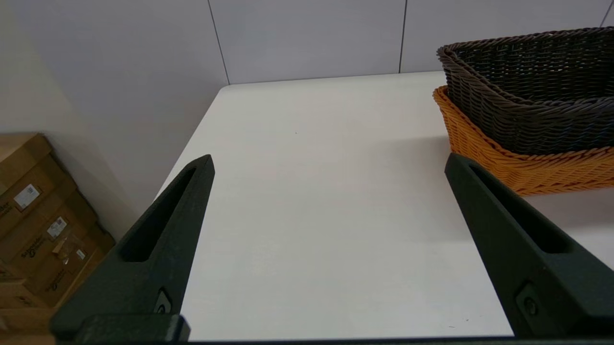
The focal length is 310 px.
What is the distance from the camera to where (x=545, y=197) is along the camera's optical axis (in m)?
0.383

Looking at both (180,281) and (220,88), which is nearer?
(180,281)

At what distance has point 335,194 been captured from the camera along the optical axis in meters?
0.413

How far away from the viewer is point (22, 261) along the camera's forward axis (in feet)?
2.775

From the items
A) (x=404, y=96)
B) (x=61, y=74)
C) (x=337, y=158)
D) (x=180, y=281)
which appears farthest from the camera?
(x=61, y=74)

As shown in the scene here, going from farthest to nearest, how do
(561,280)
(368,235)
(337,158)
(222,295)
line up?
(337,158) → (368,235) → (222,295) → (561,280)

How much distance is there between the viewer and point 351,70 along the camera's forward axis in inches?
27.01

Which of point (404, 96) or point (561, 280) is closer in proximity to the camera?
point (561, 280)

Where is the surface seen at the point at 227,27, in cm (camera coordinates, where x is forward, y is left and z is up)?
(63.0, 17.3, 30.6)

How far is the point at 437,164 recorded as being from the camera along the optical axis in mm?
448

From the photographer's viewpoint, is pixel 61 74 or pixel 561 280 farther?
pixel 61 74

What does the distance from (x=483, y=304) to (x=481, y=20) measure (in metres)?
0.572

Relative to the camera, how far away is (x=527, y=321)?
0.076 meters

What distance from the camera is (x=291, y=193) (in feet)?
1.377

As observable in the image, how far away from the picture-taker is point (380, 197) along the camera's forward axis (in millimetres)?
404

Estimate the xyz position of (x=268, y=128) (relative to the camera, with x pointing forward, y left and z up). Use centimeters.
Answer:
(55.0, 7.7, 8.5)

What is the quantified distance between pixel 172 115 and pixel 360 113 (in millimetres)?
487

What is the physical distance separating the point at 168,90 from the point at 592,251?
0.803 metres

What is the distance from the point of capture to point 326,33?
0.633 m

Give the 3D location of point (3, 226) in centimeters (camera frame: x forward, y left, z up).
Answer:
(79.0, 79.2, -12.9)

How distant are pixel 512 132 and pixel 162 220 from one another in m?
0.346

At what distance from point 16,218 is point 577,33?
4.117 feet

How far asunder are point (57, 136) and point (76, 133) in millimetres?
66
